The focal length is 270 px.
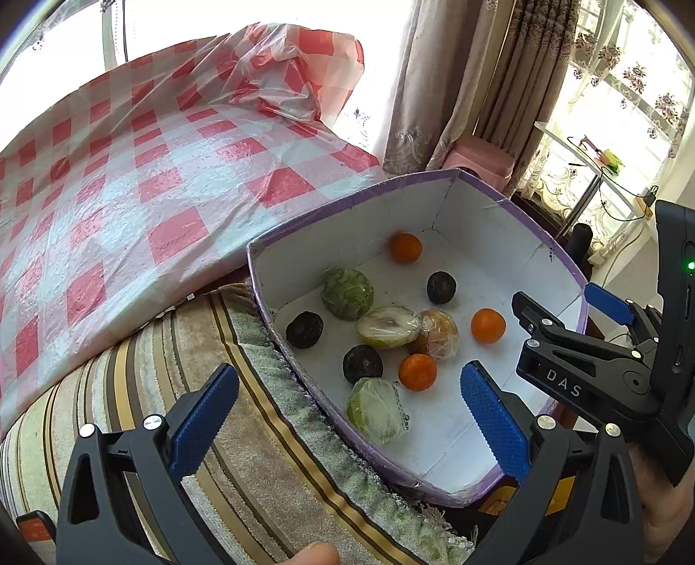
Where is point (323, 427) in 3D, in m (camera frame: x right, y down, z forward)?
(-0.015, 0.091, 0.153)

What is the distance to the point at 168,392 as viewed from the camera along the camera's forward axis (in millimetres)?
124

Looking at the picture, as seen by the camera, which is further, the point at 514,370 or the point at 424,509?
the point at 514,370

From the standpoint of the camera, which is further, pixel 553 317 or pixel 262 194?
pixel 262 194

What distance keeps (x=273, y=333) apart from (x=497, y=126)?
1.55 m

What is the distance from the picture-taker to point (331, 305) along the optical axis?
0.30 m

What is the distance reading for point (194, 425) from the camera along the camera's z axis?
6.6 cm

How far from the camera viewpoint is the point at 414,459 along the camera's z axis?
21.6 centimetres

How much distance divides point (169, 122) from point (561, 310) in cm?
73.1

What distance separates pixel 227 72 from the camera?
38.2 centimetres

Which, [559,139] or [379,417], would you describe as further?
[559,139]

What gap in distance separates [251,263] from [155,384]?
10.9cm

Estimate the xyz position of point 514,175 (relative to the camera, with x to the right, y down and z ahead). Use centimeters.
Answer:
(92.3, -60.1, 121.7)

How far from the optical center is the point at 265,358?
0.589 feet

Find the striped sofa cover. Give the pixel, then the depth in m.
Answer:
(269, 459), 0.116 m

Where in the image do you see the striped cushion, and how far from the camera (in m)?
(243, 459), 0.111 m

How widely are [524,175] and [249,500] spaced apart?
1820 millimetres

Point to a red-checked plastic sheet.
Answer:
[128, 173]

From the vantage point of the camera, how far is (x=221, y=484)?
9.6 centimetres

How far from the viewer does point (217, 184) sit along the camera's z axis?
0.26m
